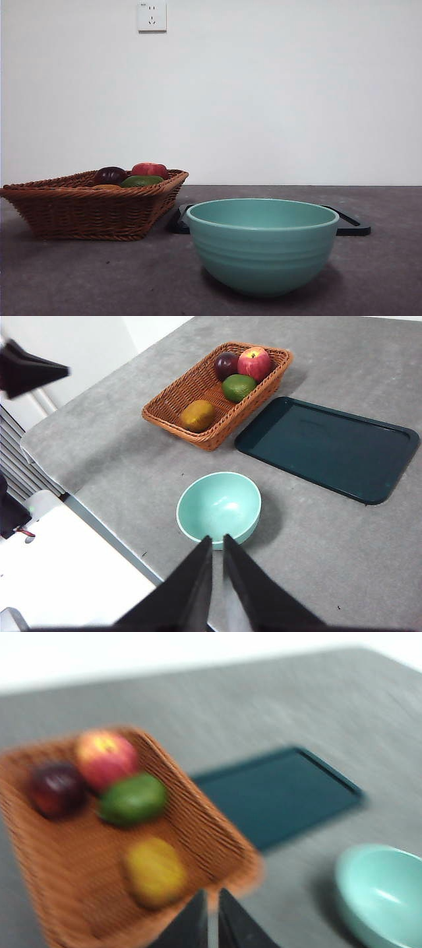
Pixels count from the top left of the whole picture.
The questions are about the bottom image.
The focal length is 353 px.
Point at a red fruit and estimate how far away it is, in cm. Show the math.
Location: (105, 756)
Edge pixels: (79, 770), (128, 742)
Span in the image = sqrt((128 - 79)**2 + (770 - 742)**2) = 56 px
Physical span ~ 6.7 cm
Depth = focal length * physical span / span in the image = 353 * 6.7 / 56 = 42.2 cm
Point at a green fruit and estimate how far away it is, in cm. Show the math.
Location: (133, 800)
Edge pixels: (101, 818), (164, 786)
Span in the image = sqrt((164 - 101)**2 + (818 - 786)**2) = 71 px
Physical span ~ 8.0 cm
Depth = focal length * physical span / span in the image = 353 * 8.0 / 71 = 39.8 cm
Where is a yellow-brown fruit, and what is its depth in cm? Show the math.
Location: (155, 871)
Edge pixels: (129, 884), (179, 862)
Span in the image = sqrt((179 - 129)**2 + (884 - 862)**2) = 55 px
Physical span ~ 5.1 cm
Depth = focal length * physical span / span in the image = 353 * 5.1 / 55 = 32.7 cm
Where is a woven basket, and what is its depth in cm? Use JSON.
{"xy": [216, 831], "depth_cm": 37.4}
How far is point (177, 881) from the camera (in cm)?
32.9
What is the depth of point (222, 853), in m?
0.366
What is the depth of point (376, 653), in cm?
106.2
